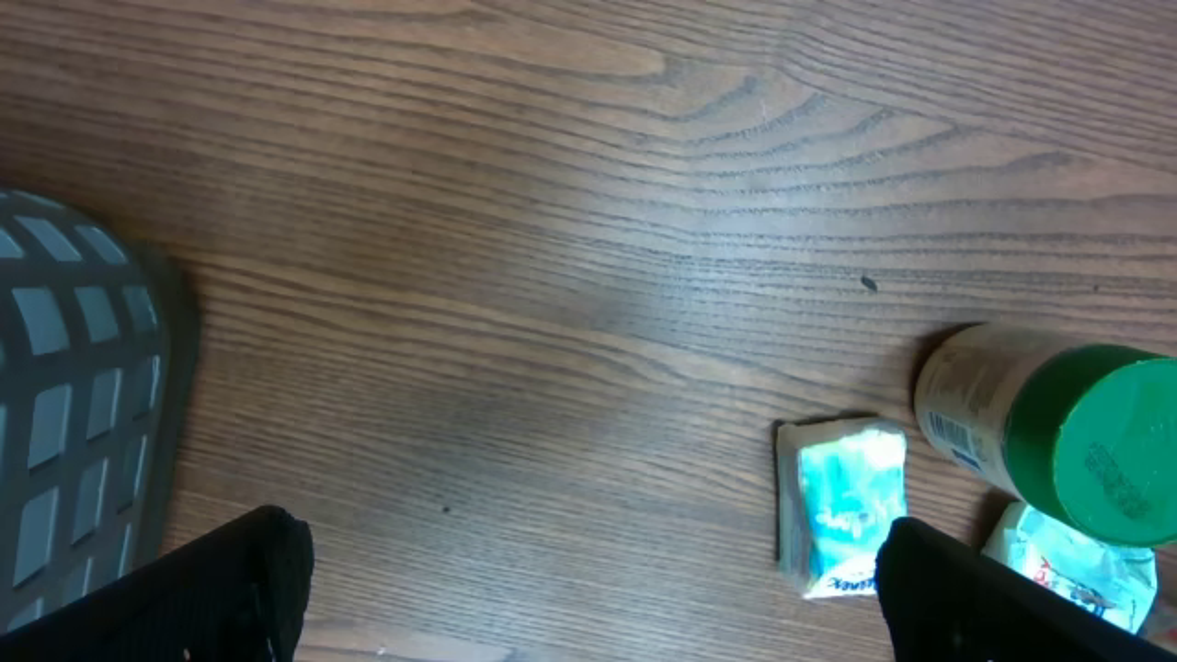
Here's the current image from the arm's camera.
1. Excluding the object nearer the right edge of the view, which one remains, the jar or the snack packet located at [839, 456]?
the snack packet
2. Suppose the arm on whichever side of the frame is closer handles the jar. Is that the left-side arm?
no
